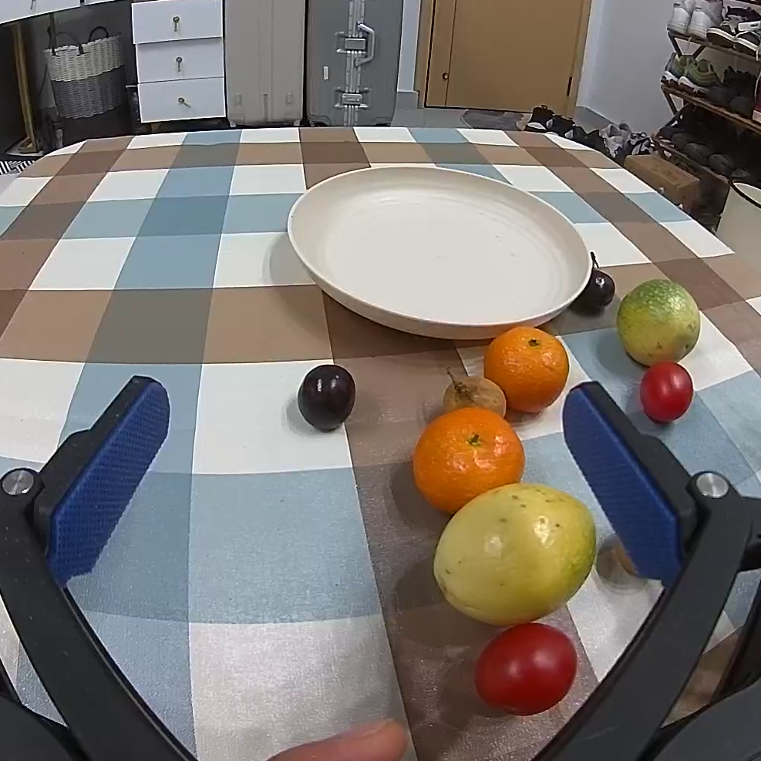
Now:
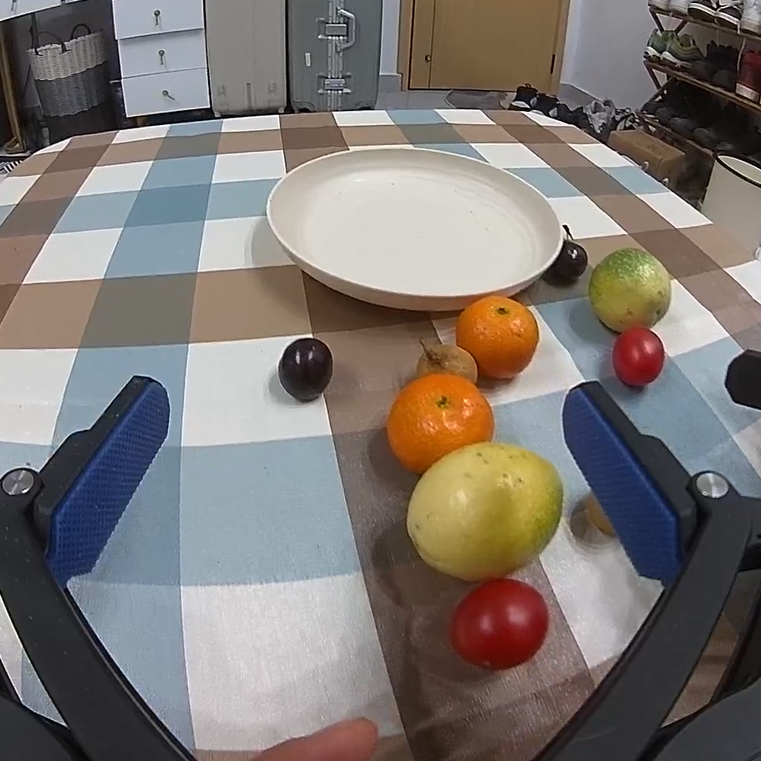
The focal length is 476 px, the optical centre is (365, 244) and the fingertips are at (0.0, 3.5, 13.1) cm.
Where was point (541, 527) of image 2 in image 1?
[576, 573]
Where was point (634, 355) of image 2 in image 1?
[663, 390]
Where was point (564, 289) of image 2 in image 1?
[591, 319]
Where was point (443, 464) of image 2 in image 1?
[476, 506]
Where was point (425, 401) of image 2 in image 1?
[455, 437]
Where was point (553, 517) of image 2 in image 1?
[588, 562]
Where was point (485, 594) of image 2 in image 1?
[513, 639]
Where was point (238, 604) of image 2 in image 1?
[249, 641]
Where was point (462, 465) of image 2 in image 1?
[498, 509]
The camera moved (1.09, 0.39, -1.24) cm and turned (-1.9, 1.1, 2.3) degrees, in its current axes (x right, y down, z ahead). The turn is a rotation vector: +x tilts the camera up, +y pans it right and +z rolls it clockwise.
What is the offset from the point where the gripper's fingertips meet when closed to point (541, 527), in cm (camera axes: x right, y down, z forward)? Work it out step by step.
Same point in image 1: (576, 573)
Lens distortion: too large to triangulate
Depth by eye ≈ 13.6 cm
Right of the camera ≈ 6.2 cm
Down from the camera ≈ 9.9 cm
From the fingertips = (right, down, depth) − fingertips = (6.2, 9.9, 13.6) − (0.0, 3.5, 13.1) = (6.2, 6.4, 0.5) cm
Is that point where the fingertips would close? no
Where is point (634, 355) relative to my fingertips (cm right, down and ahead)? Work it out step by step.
Same point in image 1: (663, 390)
Lens distortion: too large to triangulate
Depth by eye ≈ 23.5 cm
Right of the camera ≈ 15.4 cm
Down from the camera ≈ 6.4 cm
From the fingertips = (right, down, depth) − fingertips = (15.4, 6.4, 23.5) − (0.0, 3.5, 13.1) = (15.4, 2.9, 10.4) cm
Is that point where the fingertips would close? no
